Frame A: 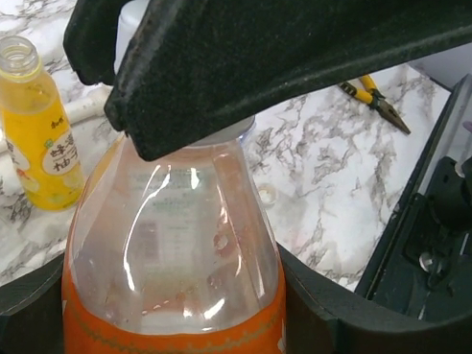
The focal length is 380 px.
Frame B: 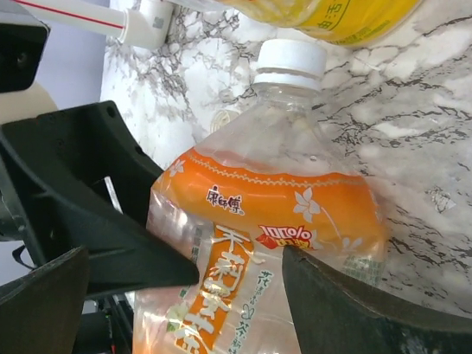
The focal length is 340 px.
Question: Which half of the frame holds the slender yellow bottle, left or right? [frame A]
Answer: left

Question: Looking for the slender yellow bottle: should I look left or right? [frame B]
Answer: right

